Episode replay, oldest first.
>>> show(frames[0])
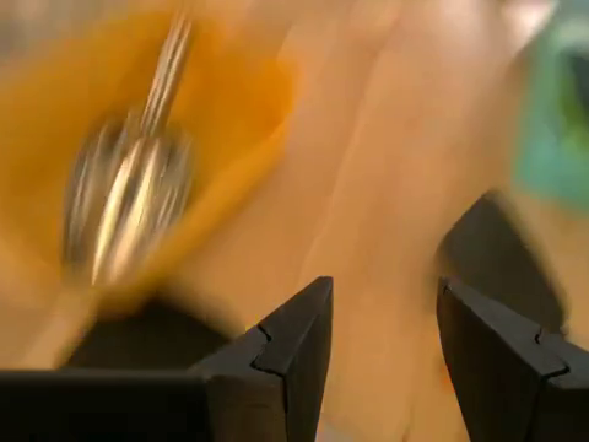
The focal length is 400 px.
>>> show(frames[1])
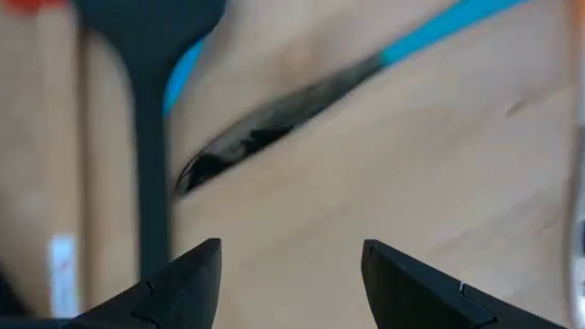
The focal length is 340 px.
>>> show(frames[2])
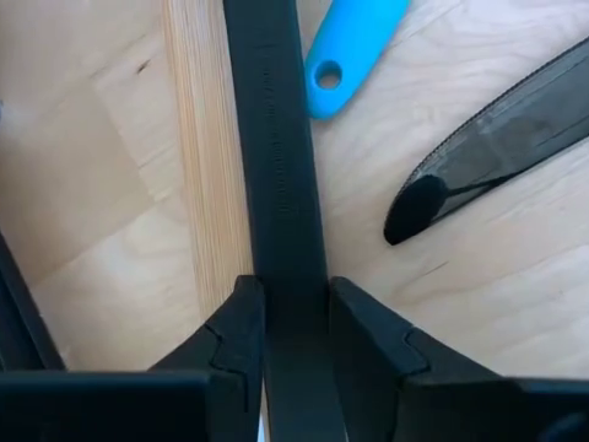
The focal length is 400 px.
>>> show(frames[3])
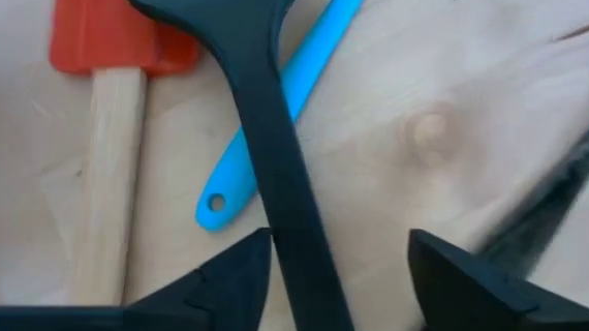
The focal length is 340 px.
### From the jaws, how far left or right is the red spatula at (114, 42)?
left by 91 millimeters

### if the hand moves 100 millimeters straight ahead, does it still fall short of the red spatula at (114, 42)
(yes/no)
no

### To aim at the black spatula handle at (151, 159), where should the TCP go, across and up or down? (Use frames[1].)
left by 71 millimeters and up by 8 millimeters

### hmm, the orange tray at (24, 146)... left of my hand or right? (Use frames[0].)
left

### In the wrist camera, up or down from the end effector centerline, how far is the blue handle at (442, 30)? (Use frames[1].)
up by 76 millimeters

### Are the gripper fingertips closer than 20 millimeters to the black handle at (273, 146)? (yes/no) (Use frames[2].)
no

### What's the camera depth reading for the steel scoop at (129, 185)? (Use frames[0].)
265 millimeters

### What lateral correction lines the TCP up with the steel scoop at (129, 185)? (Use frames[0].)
left by 157 millimeters

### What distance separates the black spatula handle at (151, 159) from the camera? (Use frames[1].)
192 millimeters

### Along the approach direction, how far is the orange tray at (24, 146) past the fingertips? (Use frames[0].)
169 millimeters

